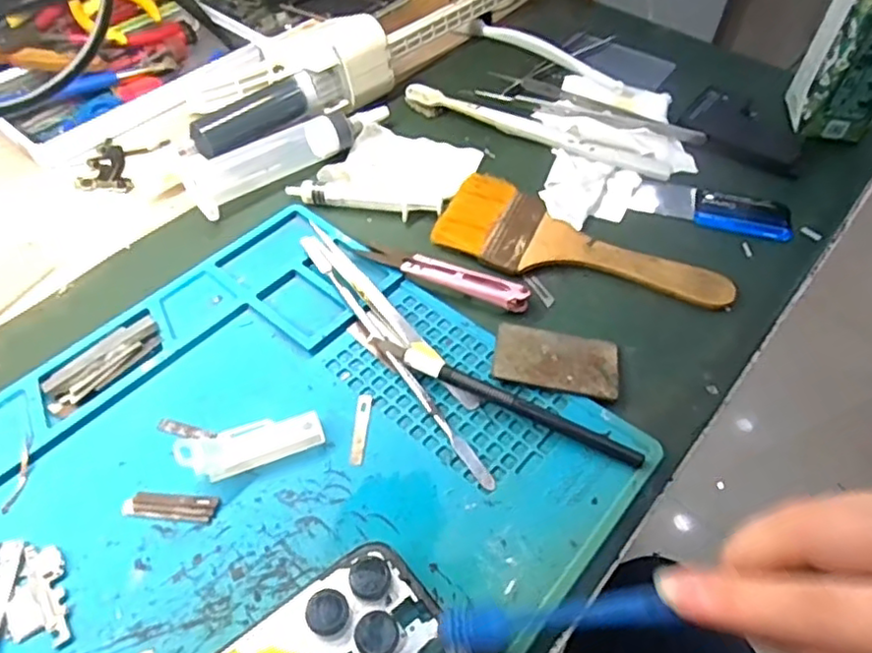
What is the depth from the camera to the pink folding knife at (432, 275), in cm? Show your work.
Edge pixels: (352, 248), (527, 306)
Real span across the view ~ 10.0 cm
Apparent span = sqrt((527 - 352)**2 + (306 - 248)**2) = 184 px
Focal length ~ 640 px
Depth = focal length * real span / apparent span = 640 * 10.0 / 184 = 34.8 cm
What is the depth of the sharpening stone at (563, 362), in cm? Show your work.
Edge pixels: (494, 350), (619, 373)
Real span across the view ~ 6.2 cm
Apparent span = sqrt((619 - 494)**2 + (373 - 350)**2) = 127 px
Depth = focal length * real span / apparent span = 640 * 6.2 / 127 = 31.2 cm
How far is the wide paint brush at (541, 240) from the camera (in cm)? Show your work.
Edge pixels: (452, 197), (726, 307)
Real span across the view ~ 16.5 cm
Apparent span = sqrt((726 - 452)**2 + (307 - 197)**2) = 295 px
Depth = focal length * real span / apparent span = 640 * 16.5 / 295 = 35.8 cm
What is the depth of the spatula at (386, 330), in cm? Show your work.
Edge pixels: (310, 236), (494, 488)
Real span across the view ~ 15.3 cm
Apparent span = sqrt((494 - 310)**2 + (488 - 236)**2) = 312 px
Depth = focal length * real span / apparent span = 640 * 15.3 / 312 = 31.4 cm
